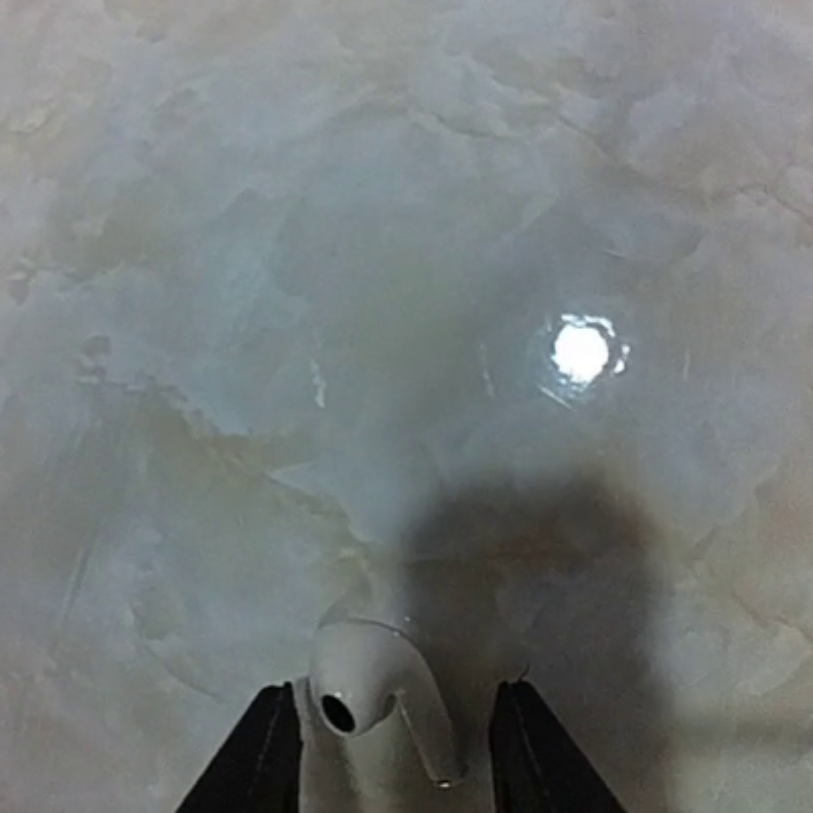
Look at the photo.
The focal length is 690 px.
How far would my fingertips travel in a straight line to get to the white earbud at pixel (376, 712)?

3 millimeters

